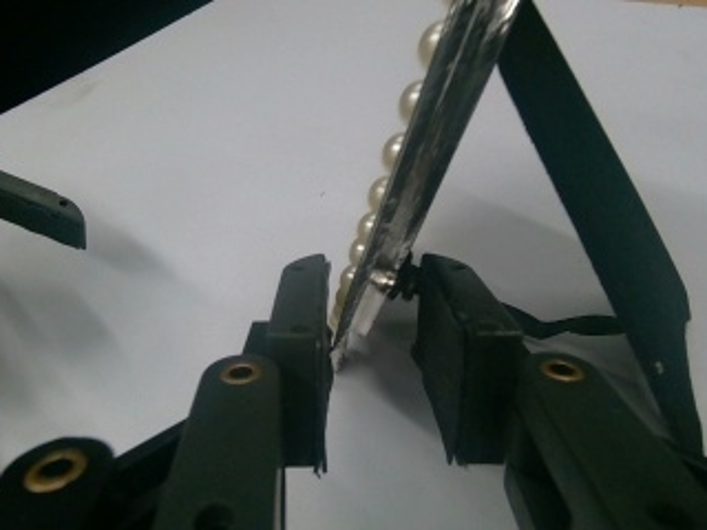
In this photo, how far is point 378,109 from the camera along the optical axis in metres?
0.291

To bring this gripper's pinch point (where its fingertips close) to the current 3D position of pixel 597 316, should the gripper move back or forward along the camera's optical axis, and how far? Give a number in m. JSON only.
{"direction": "forward", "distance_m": 0.067}

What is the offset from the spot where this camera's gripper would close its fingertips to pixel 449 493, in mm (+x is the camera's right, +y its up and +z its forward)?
(25, -63, 34)

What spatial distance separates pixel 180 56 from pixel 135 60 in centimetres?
4.2

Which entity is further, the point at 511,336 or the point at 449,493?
the point at 449,493

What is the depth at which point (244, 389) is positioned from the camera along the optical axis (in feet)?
0.215

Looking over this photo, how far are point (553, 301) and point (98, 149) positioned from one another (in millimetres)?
297

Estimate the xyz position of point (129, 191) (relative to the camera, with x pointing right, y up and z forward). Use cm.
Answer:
(-13.3, 4.4, 27.9)

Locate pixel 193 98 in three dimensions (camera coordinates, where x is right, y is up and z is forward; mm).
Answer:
(-116, 121, 342)

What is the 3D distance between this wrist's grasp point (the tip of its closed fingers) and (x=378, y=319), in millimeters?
82

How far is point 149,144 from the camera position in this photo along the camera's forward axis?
1.016 feet

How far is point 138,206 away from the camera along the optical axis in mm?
268

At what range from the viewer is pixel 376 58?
0.333m

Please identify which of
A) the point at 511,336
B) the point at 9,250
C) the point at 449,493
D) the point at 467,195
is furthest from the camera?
the point at 9,250

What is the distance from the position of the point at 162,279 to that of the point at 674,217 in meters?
0.228

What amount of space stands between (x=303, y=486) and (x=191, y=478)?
0.114 metres

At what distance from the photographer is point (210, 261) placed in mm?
229

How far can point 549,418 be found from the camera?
0.062 m

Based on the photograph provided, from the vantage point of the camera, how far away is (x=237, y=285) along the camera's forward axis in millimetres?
216

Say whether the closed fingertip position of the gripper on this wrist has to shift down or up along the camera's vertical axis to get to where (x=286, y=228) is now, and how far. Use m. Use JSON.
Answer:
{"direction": "up", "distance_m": 0.024}

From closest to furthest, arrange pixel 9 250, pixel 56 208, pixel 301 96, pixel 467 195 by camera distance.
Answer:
pixel 56 208
pixel 467 195
pixel 9 250
pixel 301 96

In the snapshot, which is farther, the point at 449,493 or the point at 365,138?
the point at 365,138

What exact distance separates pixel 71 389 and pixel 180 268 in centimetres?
7.0

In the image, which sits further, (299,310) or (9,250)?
(9,250)

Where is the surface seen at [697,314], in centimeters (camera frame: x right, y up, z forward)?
(12.1, -1.8, 17.4)

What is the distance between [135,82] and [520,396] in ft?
1.302

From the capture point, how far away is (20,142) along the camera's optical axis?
0.340 m
